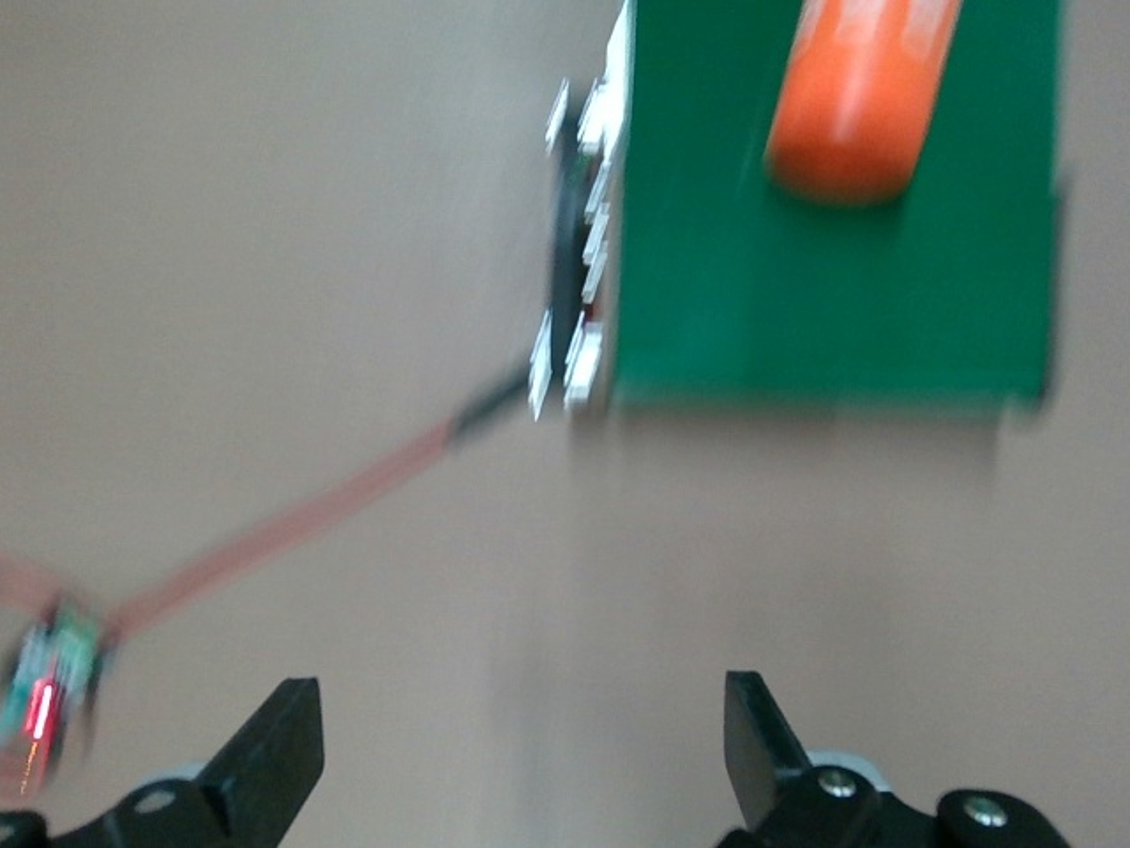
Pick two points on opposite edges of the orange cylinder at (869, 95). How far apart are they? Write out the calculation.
True size ≈ 4.6 cm
Endpoints: (787, 74), (930, 111)
Apparent size = √((930 − 787)² + (111 − 74)²) = 148 px
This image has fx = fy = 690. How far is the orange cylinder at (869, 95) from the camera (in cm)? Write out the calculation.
Depth = focal length × true size ÷ apparent size = 690 × 4.6 ÷ 148 = 21.4 cm
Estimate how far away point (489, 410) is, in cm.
31.1
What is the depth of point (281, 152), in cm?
31.8
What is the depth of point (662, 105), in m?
0.240
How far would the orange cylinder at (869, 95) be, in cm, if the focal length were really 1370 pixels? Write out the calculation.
Depth = focal length × true size ÷ apparent size = 1370 × 4.6 ÷ 148 = 42.6 cm
